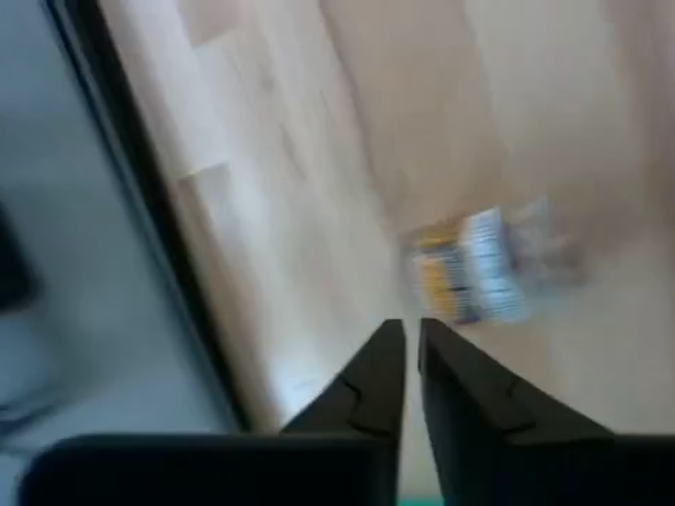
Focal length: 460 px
**Question:** Please report the distance between the lens and the spot at pixel (137, 125). Give it in centimeters. Return JSON.
**Answer:** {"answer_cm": 26}

**Question:** What's farther from the viewpoint: the spot at pixel (602, 89) or the spot at pixel (153, 280)? Return JSON.
**Answer:** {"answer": "spot at pixel (153, 280)"}

**Question:** What's the as-the-crow-flies distance from the spot at pixel (374, 89) to the spot at pixel (602, 89), in centimeters? Return JSON.
**Answer:** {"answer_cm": 8}

**Question:** Who is nearer to the camera, the spot at pixel (208, 318) or the spot at pixel (391, 370)? Return JSON.
**Answer:** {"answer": "spot at pixel (391, 370)"}

**Question:** Is it the case that the spot at pixel (194, 153) is closer to the camera than the spot at pixel (374, 89)? Return JSON.
**Answer:** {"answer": false}

**Question:** In three-dimensional space, how far apart are the spot at pixel (208, 318) and the spot at pixel (153, 280), in centimeters? Return JSON.
**Answer:** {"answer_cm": 4}

**Question:** From the spot at pixel (391, 370), how far is the spot at pixel (194, 153), in centimeters? Return JSON.
**Answer:** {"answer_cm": 20}

